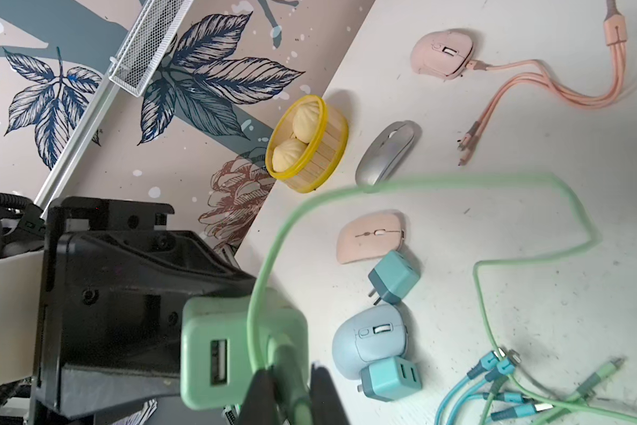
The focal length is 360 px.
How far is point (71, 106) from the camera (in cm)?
65.4
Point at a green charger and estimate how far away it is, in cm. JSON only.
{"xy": [216, 373], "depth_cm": 11.1}
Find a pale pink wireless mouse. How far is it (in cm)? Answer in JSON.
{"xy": [442, 51], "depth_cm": 50.0}
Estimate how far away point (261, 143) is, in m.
0.821
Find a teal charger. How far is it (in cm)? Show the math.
Pixel: (392, 276)
Endpoints: (378, 294), (407, 261)
Apparent span = sqrt((407 - 378)**2 + (294 - 261)**2) = 44 px
Physical span ~ 5.0 cm
Distance from the camera = focal length * physical span / apparent span = 360 * 5.0 / 44 = 40.9 cm
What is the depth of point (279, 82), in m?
0.799
